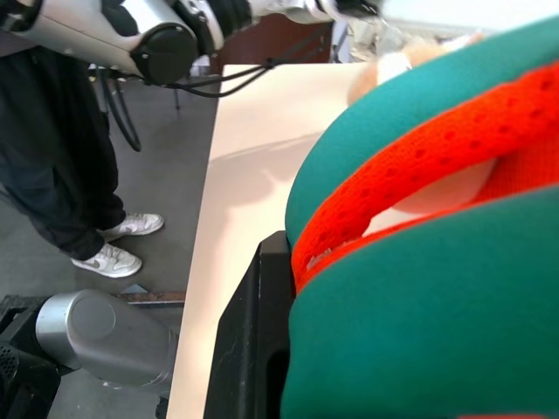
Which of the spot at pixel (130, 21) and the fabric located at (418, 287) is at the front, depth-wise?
fabric located at (418, 287)
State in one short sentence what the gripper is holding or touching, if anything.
The black gripper appears to be touching a green fabric item with red-orange mesh.
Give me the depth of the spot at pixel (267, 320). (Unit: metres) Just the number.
0.061
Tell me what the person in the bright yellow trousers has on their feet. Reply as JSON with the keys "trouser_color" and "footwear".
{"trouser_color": "black, not bright yellow", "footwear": "white sneakers"}
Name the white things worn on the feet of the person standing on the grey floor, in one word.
Sneakers
